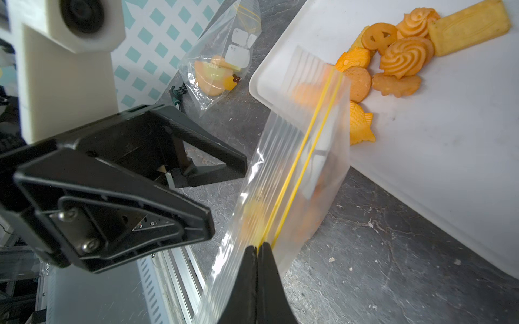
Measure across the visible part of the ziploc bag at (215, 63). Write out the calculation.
Physical size: about 18.6 cm
Edge pixels: (189, 92), (259, 17)
Apparent size = sqrt((259 - 189)^2 + (92 - 17)^2) = 103 px
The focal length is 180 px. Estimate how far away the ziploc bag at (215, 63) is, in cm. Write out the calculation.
Depth = focal length * physical size / apparent size = 180 * 18.6 / 103 = 32.5 cm
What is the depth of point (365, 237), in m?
0.191
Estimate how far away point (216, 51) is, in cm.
30.5
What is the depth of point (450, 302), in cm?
15.0
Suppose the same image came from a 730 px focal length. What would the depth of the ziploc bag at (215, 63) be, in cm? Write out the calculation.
Depth = focal length * physical size / apparent size = 730 * 18.6 / 103 = 131.8 cm
